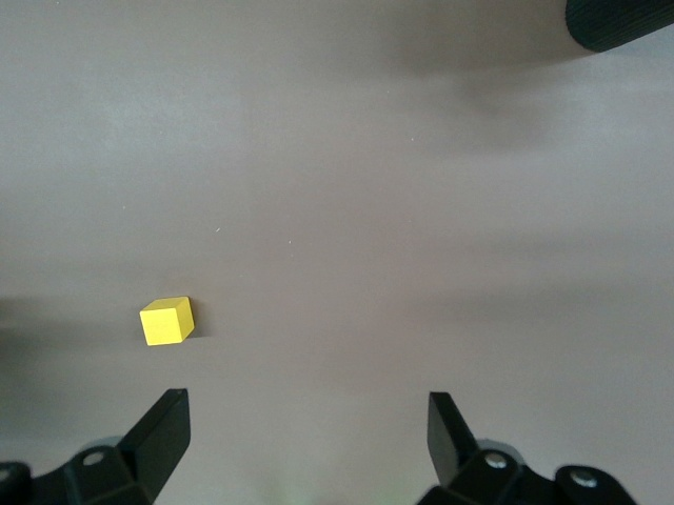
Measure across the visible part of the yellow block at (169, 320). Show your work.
True size ~ 6.4 cm
Endpoints: (142, 326), (191, 316)
Size in the image = sqrt((191 - 142)**2 + (326 - 316)**2) = 50 px
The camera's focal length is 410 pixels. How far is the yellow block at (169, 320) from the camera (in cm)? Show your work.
Distance from the camera = focal length * true size / size in the image = 410 * 6.4 / 50 = 52.5 cm
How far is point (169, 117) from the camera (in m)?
0.521
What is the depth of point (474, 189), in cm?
53.6
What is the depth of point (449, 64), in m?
0.501
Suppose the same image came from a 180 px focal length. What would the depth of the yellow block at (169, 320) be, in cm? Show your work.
Distance from the camera = focal length * true size / size in the image = 180 * 6.4 / 50 = 23.0 cm
